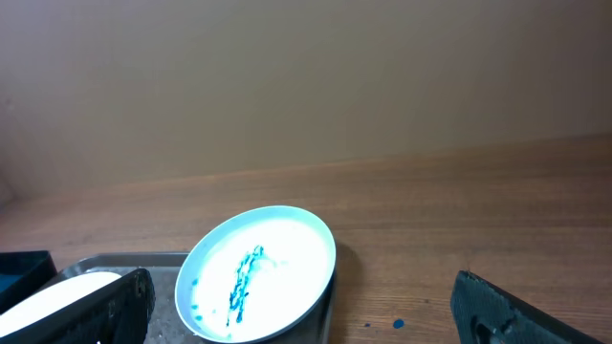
Query: How much further away from here is the point at (58, 183) than the point at (32, 75) in centimeters?
Result: 14.1
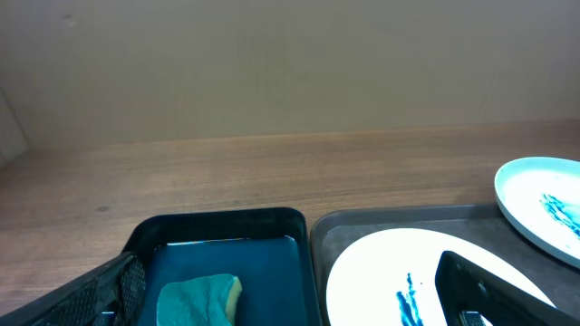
Query: How much further away from here is the point at (408, 225) than the point at (318, 266) in centimeters?
Result: 4.9
